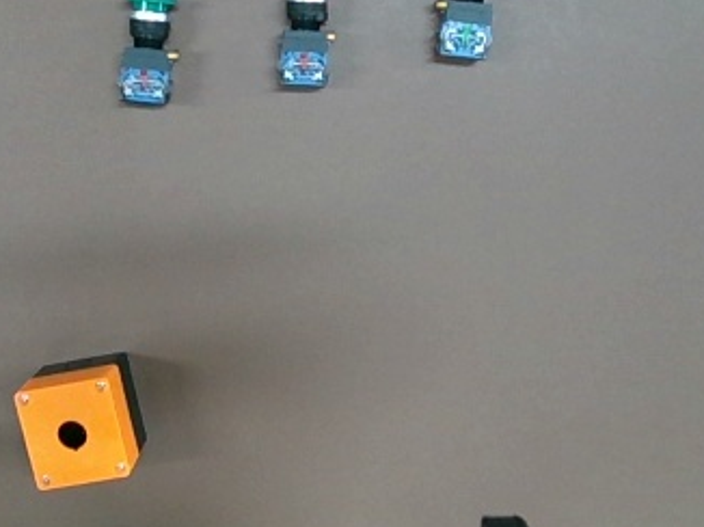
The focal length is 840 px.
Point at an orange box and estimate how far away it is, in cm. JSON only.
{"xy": [76, 409], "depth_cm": 60.9}
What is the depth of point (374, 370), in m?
0.662
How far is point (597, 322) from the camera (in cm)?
65.0
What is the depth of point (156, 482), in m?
0.683
